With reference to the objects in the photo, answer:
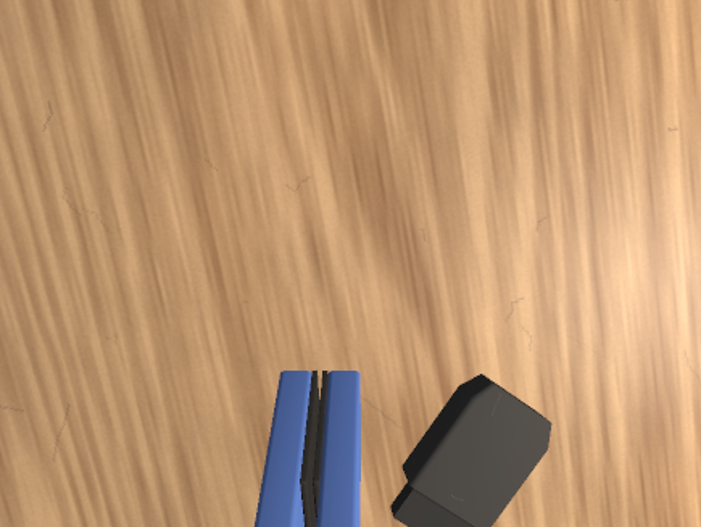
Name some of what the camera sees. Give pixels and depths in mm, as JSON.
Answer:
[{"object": "plug", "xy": [469, 464], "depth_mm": 149}]

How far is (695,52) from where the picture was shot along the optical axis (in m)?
0.161

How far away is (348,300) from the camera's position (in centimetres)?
15.8

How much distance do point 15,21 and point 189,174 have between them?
0.050m

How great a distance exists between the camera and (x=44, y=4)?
5.89 inches

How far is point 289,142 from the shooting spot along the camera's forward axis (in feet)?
0.508

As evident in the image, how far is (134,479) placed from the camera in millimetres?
157

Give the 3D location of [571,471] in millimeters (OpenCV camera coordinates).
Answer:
(61, 58, 165)

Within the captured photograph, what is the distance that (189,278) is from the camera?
155 millimetres

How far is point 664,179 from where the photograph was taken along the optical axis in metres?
0.162

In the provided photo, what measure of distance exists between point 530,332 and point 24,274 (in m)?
0.127

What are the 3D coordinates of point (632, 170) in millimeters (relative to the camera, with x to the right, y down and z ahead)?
(73, -24, 161)

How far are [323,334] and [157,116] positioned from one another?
6.5 centimetres

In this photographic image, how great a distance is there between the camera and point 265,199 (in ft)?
0.509
